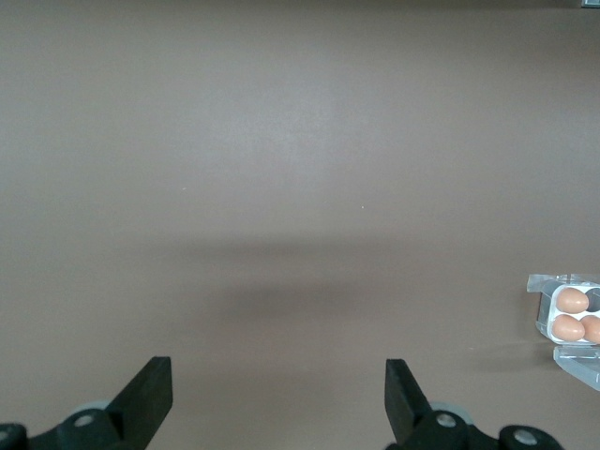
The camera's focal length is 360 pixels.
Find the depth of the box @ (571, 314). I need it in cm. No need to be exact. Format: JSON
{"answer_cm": 58}
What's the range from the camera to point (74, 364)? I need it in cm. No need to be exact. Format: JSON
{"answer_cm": 58}
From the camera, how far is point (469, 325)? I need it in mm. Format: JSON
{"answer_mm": 606}
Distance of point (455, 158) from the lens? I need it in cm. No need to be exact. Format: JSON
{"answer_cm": 57}
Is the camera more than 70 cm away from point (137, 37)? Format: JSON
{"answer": false}
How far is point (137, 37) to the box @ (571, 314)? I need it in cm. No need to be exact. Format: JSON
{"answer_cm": 79}
